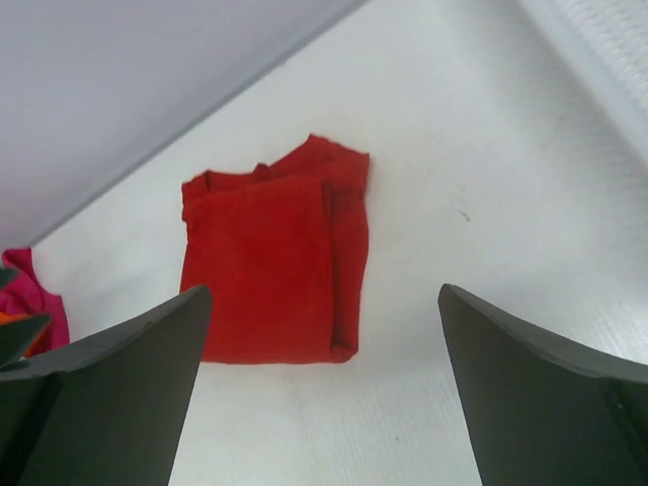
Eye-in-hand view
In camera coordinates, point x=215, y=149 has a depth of 54.2 cm.
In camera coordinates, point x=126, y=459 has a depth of 9.0 cm.
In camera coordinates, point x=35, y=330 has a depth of 43.5 cm.
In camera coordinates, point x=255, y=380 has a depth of 42.9 cm.
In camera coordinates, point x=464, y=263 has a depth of 34.4 cm.
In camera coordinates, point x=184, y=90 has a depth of 52.6 cm.
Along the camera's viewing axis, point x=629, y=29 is 31.6 cm out.
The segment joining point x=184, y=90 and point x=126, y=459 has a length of 52.7 cm.
